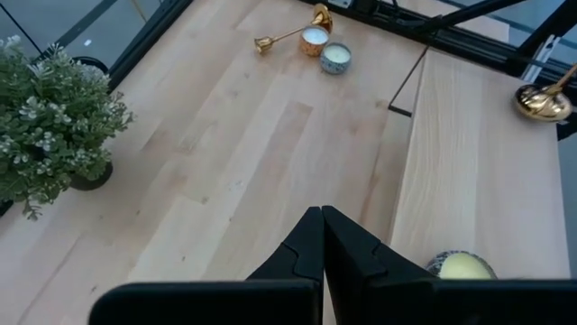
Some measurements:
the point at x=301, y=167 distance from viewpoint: 499 mm
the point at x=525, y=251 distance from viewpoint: 321 mm
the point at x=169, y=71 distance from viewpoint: 559 mm
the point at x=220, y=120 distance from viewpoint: 523 mm
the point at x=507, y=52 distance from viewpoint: 650 mm
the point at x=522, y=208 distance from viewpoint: 345 mm
